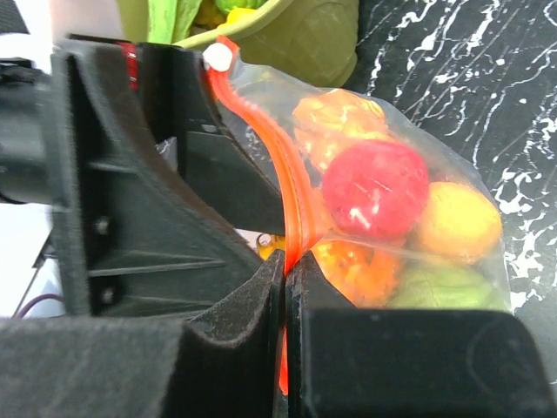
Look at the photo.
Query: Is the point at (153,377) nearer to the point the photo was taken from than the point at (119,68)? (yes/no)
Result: Yes.
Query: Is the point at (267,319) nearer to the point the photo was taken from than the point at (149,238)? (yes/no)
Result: Yes.
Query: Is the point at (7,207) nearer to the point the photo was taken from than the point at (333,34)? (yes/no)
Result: No.
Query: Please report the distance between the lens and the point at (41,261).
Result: About 700 mm.
